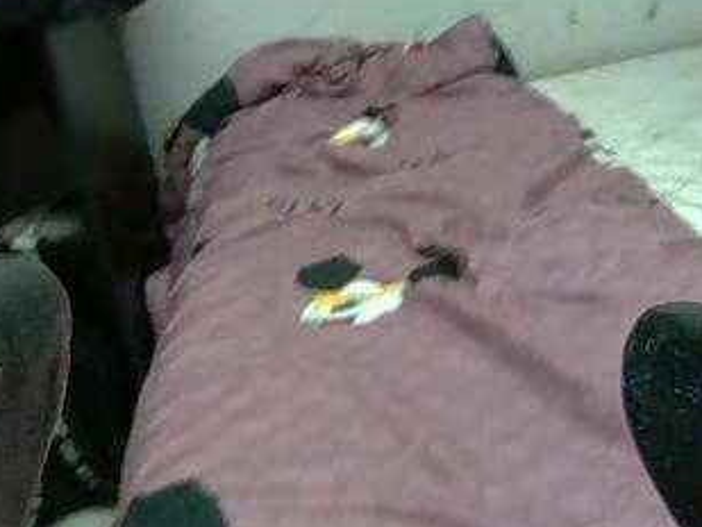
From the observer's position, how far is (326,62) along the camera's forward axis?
1.327 m

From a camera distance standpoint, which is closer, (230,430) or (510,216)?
(230,430)

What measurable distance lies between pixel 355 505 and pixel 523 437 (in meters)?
0.096

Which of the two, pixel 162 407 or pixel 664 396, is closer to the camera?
pixel 664 396

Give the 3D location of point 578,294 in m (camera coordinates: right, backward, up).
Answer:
(0.148, -0.615, -0.020)

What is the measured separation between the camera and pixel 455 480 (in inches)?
17.82

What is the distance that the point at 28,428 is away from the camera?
0.279 feet

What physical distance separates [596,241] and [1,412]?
63.7cm

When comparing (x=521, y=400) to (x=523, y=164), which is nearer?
(x=521, y=400)

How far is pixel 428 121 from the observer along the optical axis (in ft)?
3.646

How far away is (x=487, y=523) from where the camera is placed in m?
0.413

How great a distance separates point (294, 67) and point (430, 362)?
2.724ft

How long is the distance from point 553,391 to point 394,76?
0.858 meters

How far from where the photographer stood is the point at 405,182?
35.93 inches

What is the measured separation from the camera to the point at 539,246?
691 mm

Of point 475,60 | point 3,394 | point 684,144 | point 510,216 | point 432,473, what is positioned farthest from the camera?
point 475,60

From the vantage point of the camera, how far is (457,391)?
0.539 m

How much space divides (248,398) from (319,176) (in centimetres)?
45.0

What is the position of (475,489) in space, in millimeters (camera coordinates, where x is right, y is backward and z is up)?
(59, -443, -108)

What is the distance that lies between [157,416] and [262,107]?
0.739 m

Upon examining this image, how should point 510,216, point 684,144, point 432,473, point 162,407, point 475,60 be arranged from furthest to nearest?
point 475,60 → point 684,144 → point 510,216 → point 162,407 → point 432,473

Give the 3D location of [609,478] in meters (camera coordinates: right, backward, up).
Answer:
(0.117, -0.425, -0.098)

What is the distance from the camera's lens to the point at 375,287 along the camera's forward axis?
0.722m
